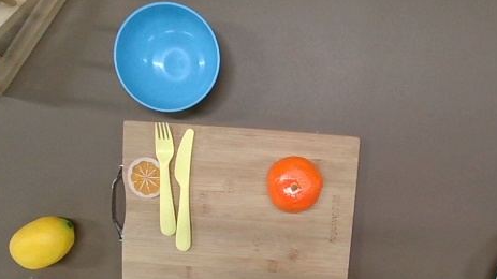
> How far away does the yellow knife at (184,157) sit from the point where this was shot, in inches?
about 23 inches
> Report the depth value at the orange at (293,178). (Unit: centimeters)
about 53 centimeters
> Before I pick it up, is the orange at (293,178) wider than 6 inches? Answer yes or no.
no
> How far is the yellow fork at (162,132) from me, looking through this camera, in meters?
about 0.58 meters
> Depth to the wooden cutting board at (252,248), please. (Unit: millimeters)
about 602 millimeters
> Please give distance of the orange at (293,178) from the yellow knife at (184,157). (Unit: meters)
about 0.16 meters
